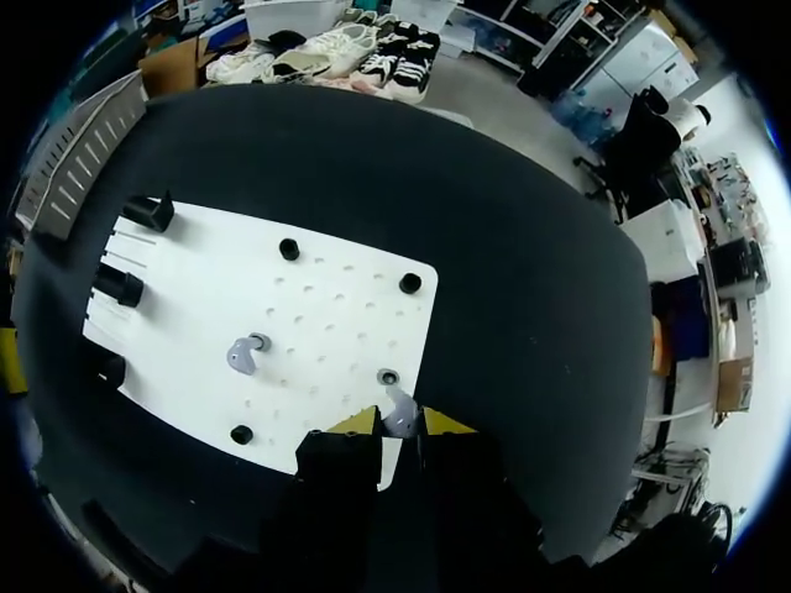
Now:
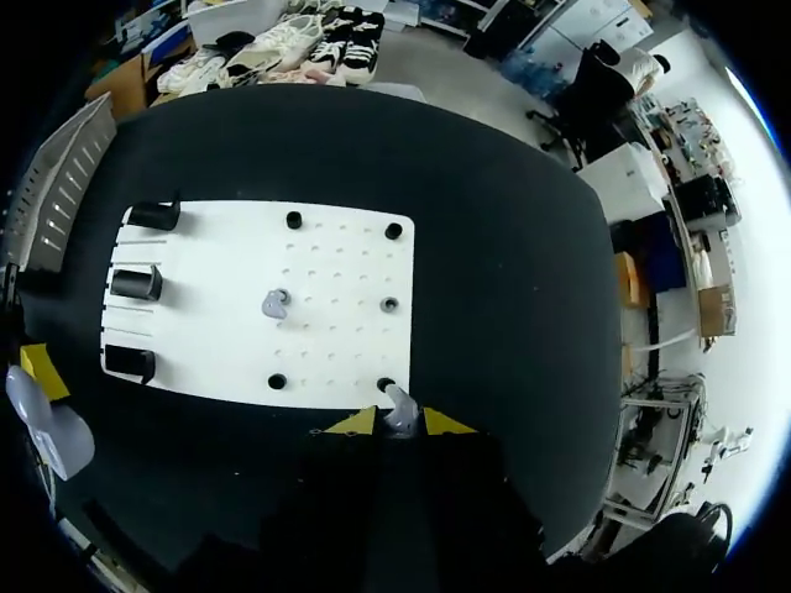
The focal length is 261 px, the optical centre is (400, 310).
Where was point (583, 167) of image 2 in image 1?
[624, 221]
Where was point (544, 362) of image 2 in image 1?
[558, 451]
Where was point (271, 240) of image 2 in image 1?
[260, 268]
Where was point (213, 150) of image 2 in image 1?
[226, 148]
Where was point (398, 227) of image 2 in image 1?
[416, 280]
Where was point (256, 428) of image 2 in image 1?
[217, 469]
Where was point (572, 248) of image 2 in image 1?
[613, 320]
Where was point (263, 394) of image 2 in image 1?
[226, 442]
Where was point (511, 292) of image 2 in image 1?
[538, 370]
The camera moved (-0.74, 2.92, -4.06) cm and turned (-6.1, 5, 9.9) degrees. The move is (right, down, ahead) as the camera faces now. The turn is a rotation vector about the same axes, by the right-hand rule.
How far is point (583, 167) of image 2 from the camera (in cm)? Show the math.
In image 1: (624, 221)
Lens distortion: too large to triangulate
Depth ~ 149.1 cm
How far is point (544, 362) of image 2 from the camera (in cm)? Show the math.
In image 1: (558, 451)
Lens distortion: too large to triangulate
Depth ~ 25.4 cm
